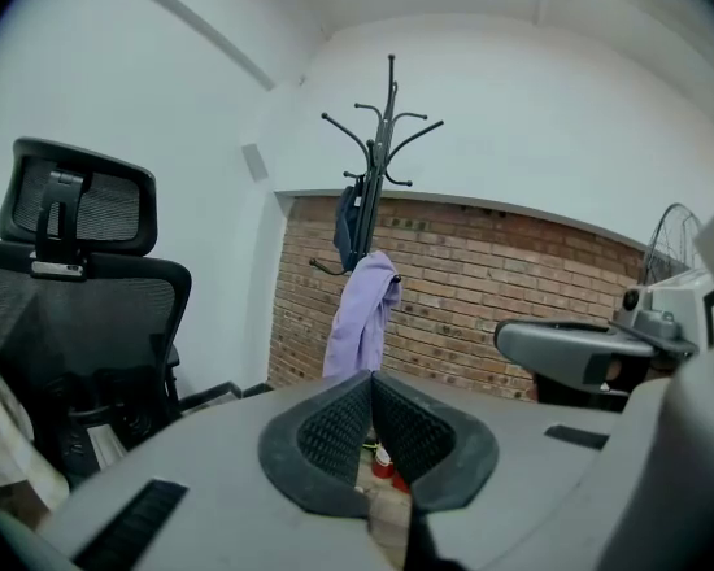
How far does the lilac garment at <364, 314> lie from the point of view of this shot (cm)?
44.7cm or so.
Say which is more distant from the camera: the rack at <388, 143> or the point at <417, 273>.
The point at <417, 273> is further away.
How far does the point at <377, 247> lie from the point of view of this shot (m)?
Its depth is about 0.972m.
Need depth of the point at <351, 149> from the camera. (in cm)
Maybe 86.3cm.
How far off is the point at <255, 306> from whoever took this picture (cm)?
The point at <255, 306> sits about 114.4cm away.
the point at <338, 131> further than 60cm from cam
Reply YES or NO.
YES
